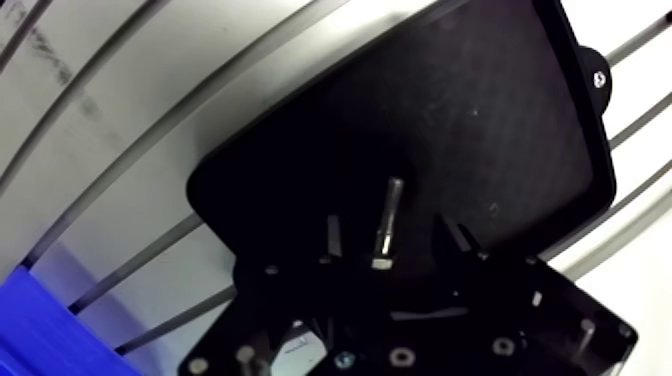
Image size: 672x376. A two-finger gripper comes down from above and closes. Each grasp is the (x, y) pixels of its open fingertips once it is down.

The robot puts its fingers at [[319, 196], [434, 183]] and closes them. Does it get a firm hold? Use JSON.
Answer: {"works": false, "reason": "slips"}

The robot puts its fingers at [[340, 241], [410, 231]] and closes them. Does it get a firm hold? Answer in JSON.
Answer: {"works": true}

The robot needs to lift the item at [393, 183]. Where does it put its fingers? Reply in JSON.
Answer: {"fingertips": [[335, 234], [425, 224]]}

